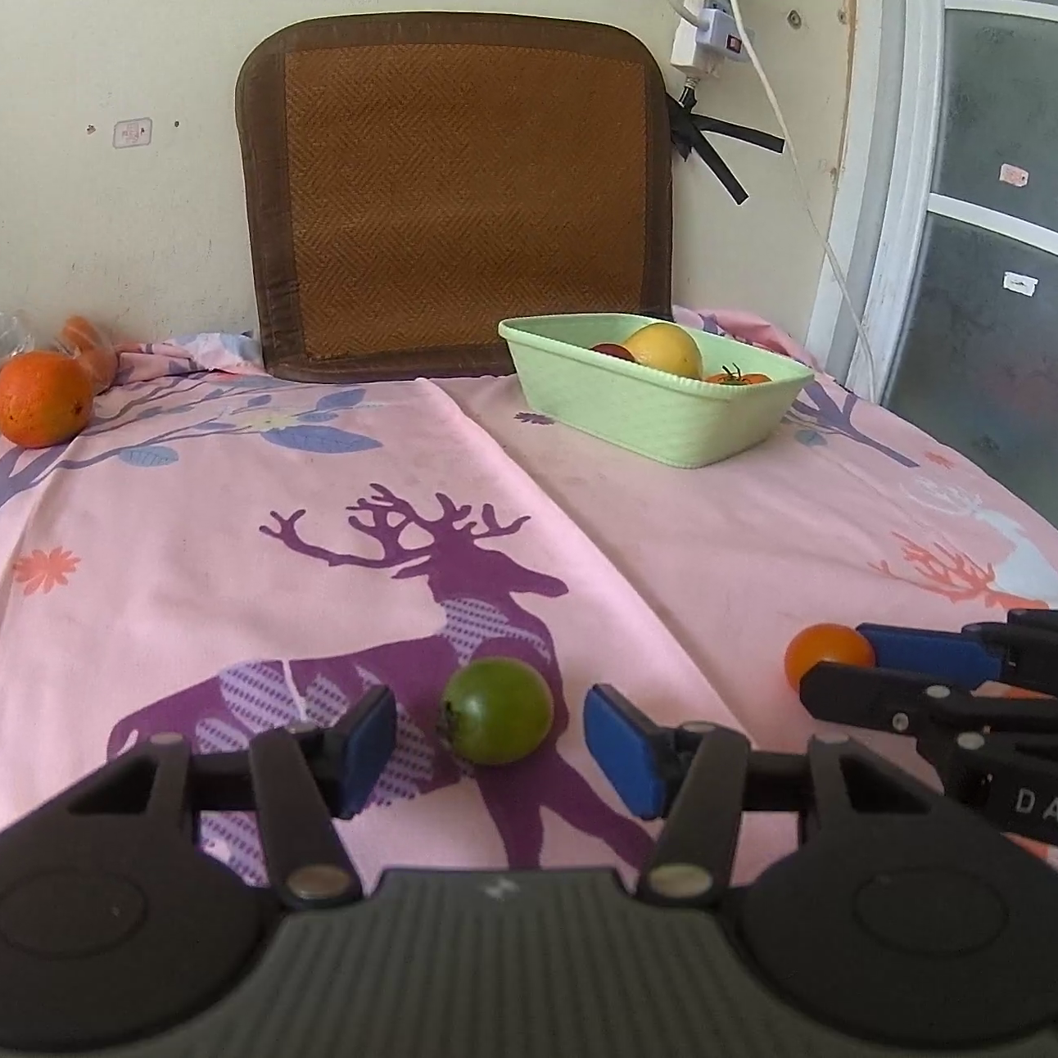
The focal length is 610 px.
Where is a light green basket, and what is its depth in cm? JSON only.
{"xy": [672, 420], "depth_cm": 30.4}
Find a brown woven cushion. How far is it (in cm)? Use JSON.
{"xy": [445, 176], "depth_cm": 44.0}
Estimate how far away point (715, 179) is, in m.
0.523
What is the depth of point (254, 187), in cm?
39.9
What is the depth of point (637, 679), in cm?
18.6
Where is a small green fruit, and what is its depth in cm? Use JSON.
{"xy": [495, 716], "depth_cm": 14.6}
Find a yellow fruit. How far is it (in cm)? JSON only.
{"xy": [658, 346], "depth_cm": 34.0}
